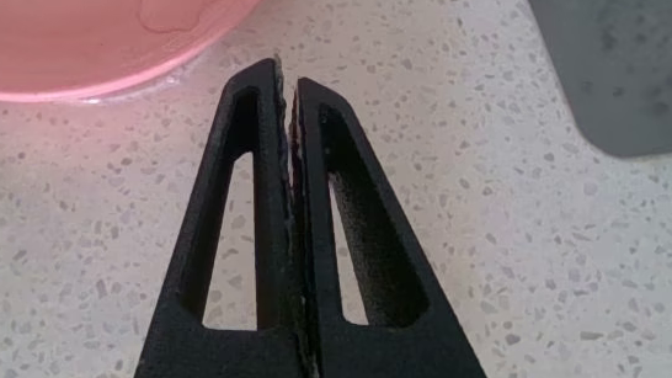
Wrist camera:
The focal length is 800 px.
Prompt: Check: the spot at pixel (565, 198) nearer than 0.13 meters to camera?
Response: no

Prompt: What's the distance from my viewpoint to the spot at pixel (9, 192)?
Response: 27.7 centimeters

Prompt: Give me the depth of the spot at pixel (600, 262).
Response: 29.2 centimeters

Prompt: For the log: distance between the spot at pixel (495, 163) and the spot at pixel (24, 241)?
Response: 17.1 centimeters

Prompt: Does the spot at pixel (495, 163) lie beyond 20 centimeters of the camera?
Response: yes

